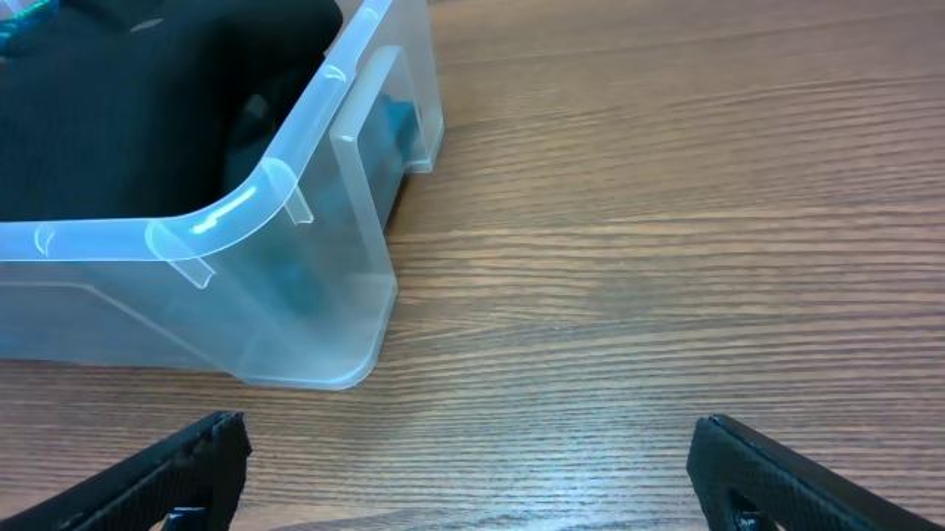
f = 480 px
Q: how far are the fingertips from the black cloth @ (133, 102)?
22 cm
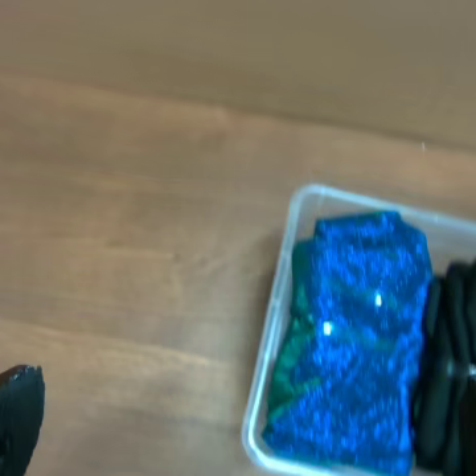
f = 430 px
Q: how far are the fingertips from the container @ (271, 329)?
31 cm
